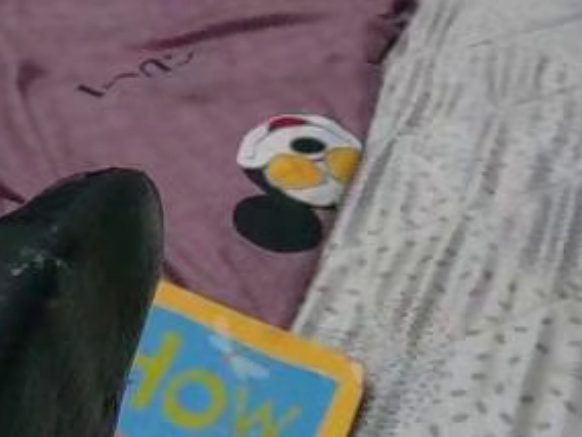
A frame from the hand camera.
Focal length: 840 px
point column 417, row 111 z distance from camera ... 64.6 cm.
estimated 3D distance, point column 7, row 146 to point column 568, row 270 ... 37.7 cm.
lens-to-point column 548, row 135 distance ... 62.0 cm.
